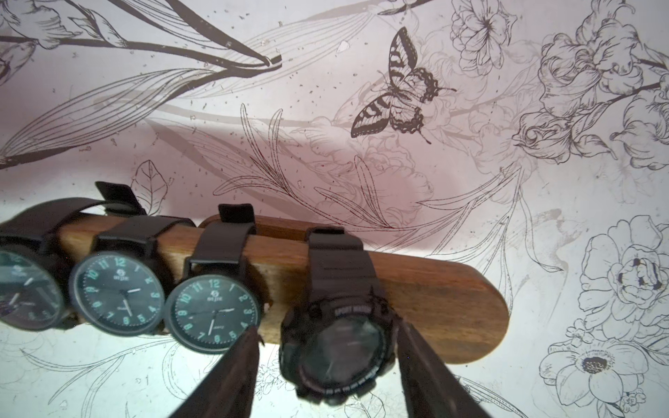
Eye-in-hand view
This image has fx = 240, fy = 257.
### Estimate how far the watch near column 214, row 302 sits to the left or right of the gripper tips. Give it in inches. A rough figure will do.
left by 2

### How far is it from the fingertips to the wooden stand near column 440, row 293? Give it in inches. A rough figure will do. Number only.
2

### the depth at the watch near column 214, row 302? Give it in inches. A rough figure will do. Number only.
4

